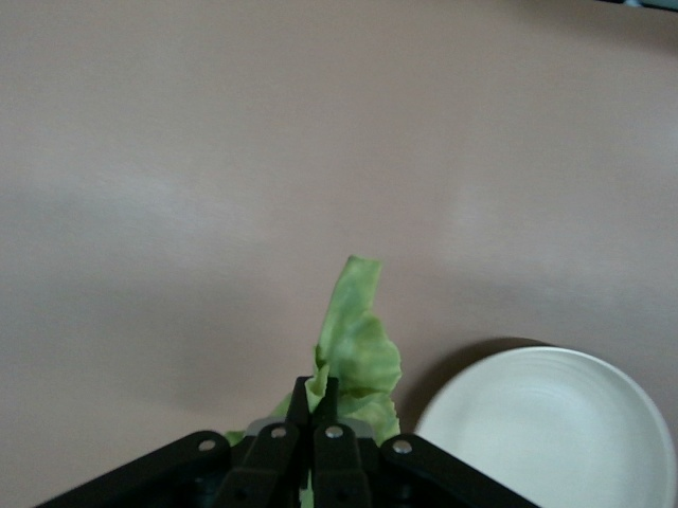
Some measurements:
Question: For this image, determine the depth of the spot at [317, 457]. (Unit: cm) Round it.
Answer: Around 10 cm.

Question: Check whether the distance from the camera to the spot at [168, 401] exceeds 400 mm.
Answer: Nope.

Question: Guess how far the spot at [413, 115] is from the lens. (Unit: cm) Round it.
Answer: Around 33 cm.

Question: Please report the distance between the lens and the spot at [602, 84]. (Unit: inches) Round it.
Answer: Around 13 in.

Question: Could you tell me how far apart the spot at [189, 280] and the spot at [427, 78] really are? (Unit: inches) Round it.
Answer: Around 10 in.

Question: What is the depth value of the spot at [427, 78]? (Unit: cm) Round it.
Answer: Around 33 cm.

